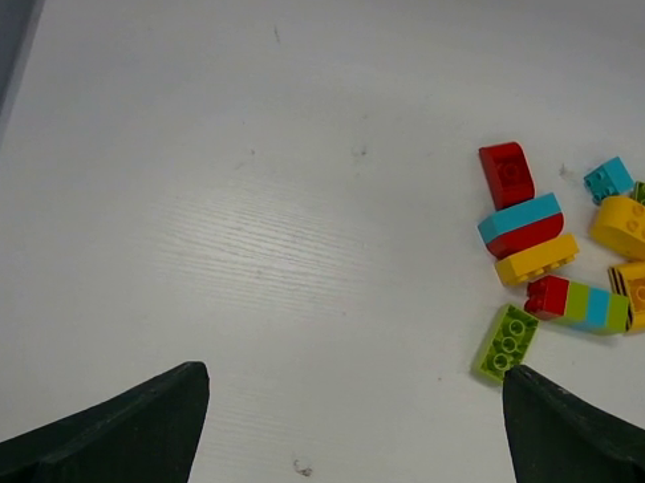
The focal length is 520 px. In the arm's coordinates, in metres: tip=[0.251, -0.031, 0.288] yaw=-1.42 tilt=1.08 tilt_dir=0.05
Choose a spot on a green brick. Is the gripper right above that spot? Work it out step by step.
Green brick: pixel (506, 343)
Spot straight below the gripper: (302, 399)
Gap right in the image ≈ 0.167 m
Gap up in the image ≈ 0.047 m
Image right, in the arm's axes = (cos(yaw), sin(yaw)) = (cos(-1.42), sin(-1.42)) = (0.150, -0.989)
Image up, in the arm's axes = (-sin(yaw), cos(yaw)) = (0.989, 0.150)
Move = gap right × image right + gap up × image up = 0.167 × (0.150, -0.989) + 0.047 × (0.989, 0.150) = (0.072, -0.158) m
Target = tip + move = (0.251, -0.031) + (0.072, -0.158) = (0.323, -0.189) m
Distance to move = √(0.072² + (-0.158)²) = 0.174 m
Lined up (within 0.02 m)? 0.174 ≥ 0.02, so no
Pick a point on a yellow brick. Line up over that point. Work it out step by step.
Yellow brick: pixel (530, 263)
Spot straight below the gripper: (302, 399)
Gap right in the image ≈ 0.182 m
Gap up in the image ≈ 0.111 m
Image right, in the arm's axes = (cos(yaw), sin(yaw)) = (cos(-1.42), sin(-1.42)) = (0.150, -0.989)
Image up, in the arm's axes = (-sin(yaw), cos(yaw)) = (0.989, 0.150)
Move = gap right × image right + gap up × image up = 0.182 × (0.150, -0.989) + 0.111 × (0.989, 0.150) = (0.137, -0.163) m
Target = tip + move = (0.251, -0.031) + (0.137, -0.163) = (0.388, -0.194) m
Distance to move = √(0.137² + (-0.163)²) = 0.213 m
Lined up before moving (within 0.02 m)? 0.213 ≥ 0.02, so no
